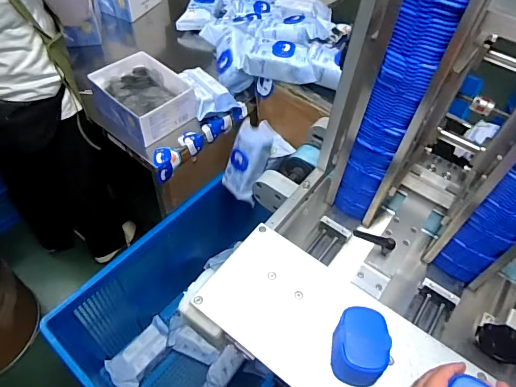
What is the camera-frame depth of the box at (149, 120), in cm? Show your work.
Opposite edges: (119, 60), (167, 136)
Physical span across the view ~ 26.8 cm
Apparent span = sqrt((167 - 119)**2 + (136 - 60)**2) = 90 px
Focal length ~ 390 px
Depth = focal length * physical span / apparent span = 390 * 26.8 / 90 = 116.1 cm
